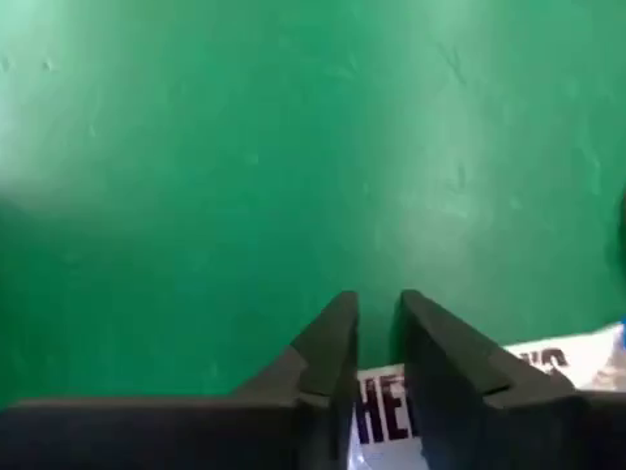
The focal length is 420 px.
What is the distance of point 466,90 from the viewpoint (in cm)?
12.2

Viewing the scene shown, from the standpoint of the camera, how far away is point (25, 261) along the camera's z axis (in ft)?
0.424

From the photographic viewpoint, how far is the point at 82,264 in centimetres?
12.7

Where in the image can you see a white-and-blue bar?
(551,366)

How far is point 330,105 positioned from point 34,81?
0.319ft

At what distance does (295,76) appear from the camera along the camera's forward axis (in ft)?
0.429

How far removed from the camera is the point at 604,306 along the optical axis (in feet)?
0.339

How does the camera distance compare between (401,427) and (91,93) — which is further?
(91,93)

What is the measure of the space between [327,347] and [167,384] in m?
0.063

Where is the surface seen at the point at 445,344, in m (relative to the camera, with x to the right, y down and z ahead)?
(0.023, 0.019, 0.073)

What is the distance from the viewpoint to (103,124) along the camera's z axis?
136 mm

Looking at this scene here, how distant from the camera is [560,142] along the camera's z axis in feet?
0.375

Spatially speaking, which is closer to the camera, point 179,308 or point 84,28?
point 179,308

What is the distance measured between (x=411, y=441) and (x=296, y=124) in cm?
9.2

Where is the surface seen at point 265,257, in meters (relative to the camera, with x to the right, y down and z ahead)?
(-0.013, 0.006, 0.119)

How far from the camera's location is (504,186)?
0.114 meters

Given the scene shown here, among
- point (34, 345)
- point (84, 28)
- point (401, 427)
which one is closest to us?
point (401, 427)

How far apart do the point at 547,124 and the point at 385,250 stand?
59mm
